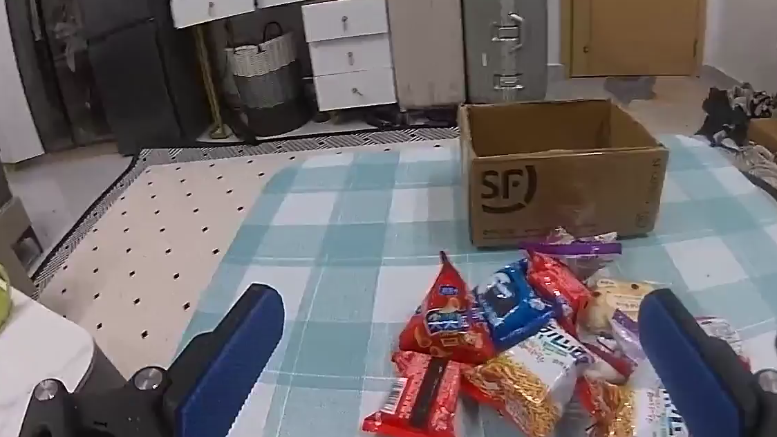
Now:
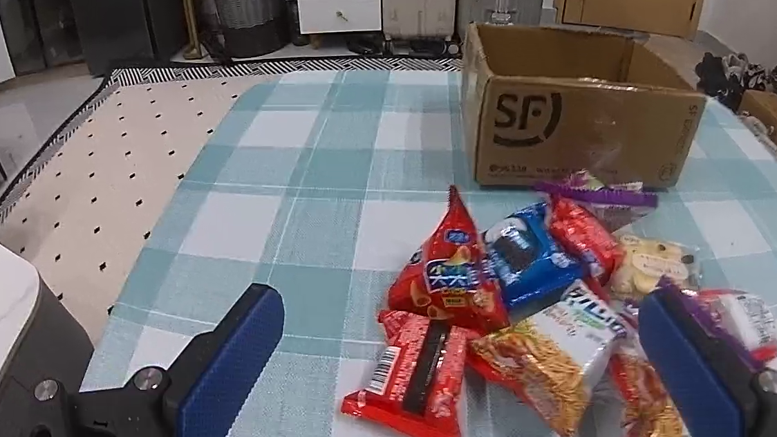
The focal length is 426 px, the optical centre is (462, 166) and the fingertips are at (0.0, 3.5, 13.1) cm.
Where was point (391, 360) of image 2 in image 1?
[400, 387]
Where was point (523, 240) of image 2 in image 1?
[507, 290]
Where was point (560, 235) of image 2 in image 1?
[537, 284]
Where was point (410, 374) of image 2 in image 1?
[415, 397]
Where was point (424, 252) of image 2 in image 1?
[425, 305]
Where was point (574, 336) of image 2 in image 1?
[542, 362]
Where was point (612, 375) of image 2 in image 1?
[580, 393]
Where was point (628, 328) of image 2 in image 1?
[591, 352]
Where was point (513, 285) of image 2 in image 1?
[499, 327]
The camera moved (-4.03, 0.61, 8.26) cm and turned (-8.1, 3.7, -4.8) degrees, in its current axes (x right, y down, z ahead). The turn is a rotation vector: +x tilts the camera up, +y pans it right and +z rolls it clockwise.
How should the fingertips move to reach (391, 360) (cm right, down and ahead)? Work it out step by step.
Same point in image 1: (400, 387)
Lens distortion: too large to triangulate
Estimated depth ≈ 25.4 cm
Right of the camera ≈ -4.6 cm
Down from the camera ≈ 12.6 cm
Offset = (right, down, depth) - fingertips = (-4.6, 12.6, 25.4) - (0.0, 3.5, 13.1) = (-4.6, 9.1, 12.3) cm
Is that point where the fingertips would close? no
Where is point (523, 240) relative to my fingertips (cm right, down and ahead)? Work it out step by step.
Same point in image 1: (507, 290)
Lens distortion: small
Corrected for the turn = (507, 290) rotated by (8.1, -3.7, 4.8) degrees = (471, 229)
Disparity in x = 471 - 523 = -52 px
Pixels from centre = 471 - 462 = 9 px
Depth = (focal length × move right - pixels from centre × move ahead) / disparity = (426 × (-4.03) - 9 × 8.26) / (-52) = (-1716.78 - 74.34) / (-52) = -1791.12 / (-52) = 34.4 cm
Right of the camera = (x - centre x) × depth / focal length = (523 - 462) × 34.4 / 426 = 4.9 cm
Down from the camera = (y - centre y) × depth / focal length = (240 - 166) × 34.4 / 426 = 6.0 cm
Offset = (right, down, depth) - fingertips = (4.9, 6.0, 34.4) - (0.0, 3.5, 13.1) = (4.9, 2.5, 21.3) cm
Is that point where the fingertips would close? no
